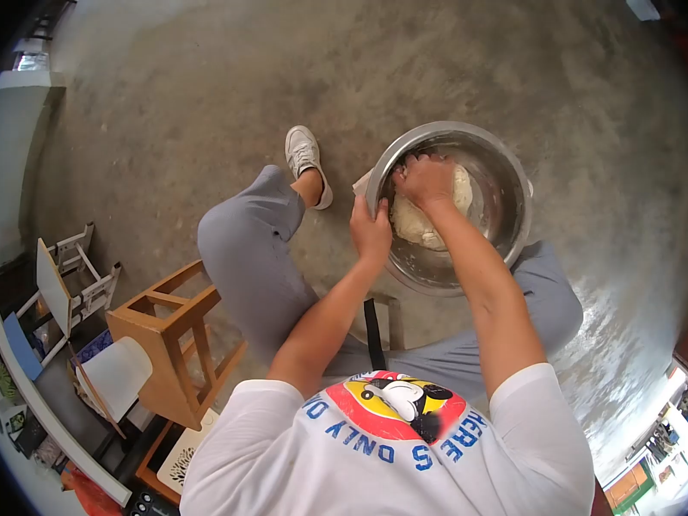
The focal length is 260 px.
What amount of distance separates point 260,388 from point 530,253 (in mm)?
557

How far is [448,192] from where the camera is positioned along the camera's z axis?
0.439 m

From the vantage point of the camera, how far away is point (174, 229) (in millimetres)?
826

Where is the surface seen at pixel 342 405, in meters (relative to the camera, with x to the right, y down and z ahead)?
(-0.002, 0.143, 0.229)

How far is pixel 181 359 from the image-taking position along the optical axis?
477 mm

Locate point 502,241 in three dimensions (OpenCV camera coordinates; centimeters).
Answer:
(33.6, -3.6, 48.7)

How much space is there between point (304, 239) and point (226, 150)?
38.3cm

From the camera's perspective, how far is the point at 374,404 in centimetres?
23.2

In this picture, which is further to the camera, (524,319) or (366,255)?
(366,255)

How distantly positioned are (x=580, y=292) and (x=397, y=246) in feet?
3.007

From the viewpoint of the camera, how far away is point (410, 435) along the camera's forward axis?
0.191 metres

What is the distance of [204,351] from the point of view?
58.6 centimetres

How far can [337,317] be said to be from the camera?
0.392 meters

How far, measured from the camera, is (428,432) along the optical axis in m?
0.204

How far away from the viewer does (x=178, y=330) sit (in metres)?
0.475

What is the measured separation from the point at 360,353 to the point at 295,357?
0.464 ft

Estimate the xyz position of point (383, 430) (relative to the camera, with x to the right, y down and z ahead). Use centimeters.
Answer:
(3.4, 15.7, 20.2)

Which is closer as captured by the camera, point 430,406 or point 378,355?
point 430,406

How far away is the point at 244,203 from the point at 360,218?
19.1cm

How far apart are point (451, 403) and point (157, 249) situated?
107.8cm
